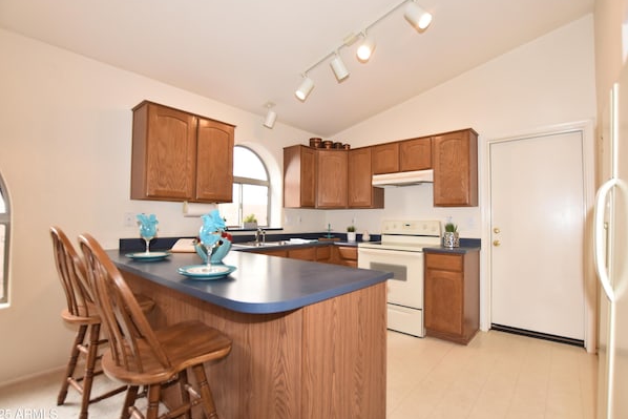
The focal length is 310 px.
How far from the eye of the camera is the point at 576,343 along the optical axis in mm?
2890

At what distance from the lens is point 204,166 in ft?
9.70

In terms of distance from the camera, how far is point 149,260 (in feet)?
6.51

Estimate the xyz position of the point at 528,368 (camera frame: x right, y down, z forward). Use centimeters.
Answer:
(170, 126, 245)

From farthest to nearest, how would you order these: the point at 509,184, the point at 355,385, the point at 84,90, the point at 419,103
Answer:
the point at 419,103 → the point at 509,184 → the point at 84,90 → the point at 355,385

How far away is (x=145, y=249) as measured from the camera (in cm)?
277

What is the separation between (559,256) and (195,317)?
3.30m

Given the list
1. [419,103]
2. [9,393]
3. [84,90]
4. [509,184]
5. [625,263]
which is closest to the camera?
[625,263]

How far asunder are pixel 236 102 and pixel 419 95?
222 cm

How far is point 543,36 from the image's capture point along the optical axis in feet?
10.1

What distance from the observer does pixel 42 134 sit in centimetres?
233

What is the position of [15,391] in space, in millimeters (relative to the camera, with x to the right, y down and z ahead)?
(-1971, 1200, 2083)

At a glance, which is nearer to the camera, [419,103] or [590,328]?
[590,328]

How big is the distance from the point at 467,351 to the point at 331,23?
9.93 ft

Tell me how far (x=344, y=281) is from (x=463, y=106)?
310cm

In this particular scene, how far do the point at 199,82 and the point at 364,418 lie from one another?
9.97ft

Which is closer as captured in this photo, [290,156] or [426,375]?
[426,375]

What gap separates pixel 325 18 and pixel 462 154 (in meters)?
1.90

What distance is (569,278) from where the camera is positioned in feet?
9.69

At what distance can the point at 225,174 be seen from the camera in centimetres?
313

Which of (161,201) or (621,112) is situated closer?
(621,112)

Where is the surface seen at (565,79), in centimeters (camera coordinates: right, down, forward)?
(241, -125, 297)

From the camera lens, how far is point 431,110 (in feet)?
12.4
